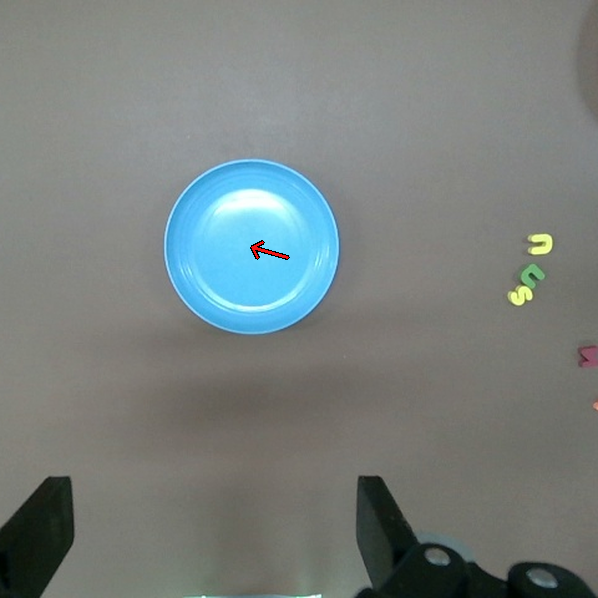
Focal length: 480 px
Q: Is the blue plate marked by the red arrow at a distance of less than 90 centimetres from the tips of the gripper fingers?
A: Yes.
